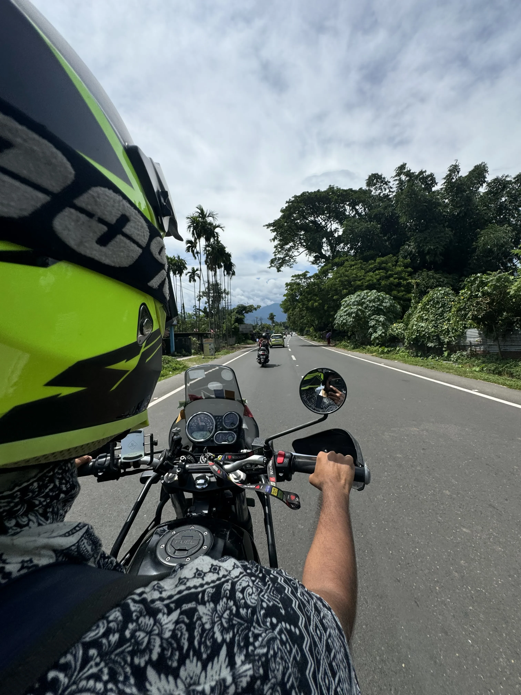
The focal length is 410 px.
I'm about to grab the handlebar grip located at column 310, row 468. How wide is it? Answer: 3.0 centimetres.
Tell which of the handlebar grip located at column 310, row 468 and the fuel cap located at column 183, row 544 is physically bigger. Answer: The handlebar grip.
From the camera's point of view, is the handlebar grip located at column 310, row 468 or the fuel cap located at column 183, row 544 farther away? Answer: The handlebar grip.
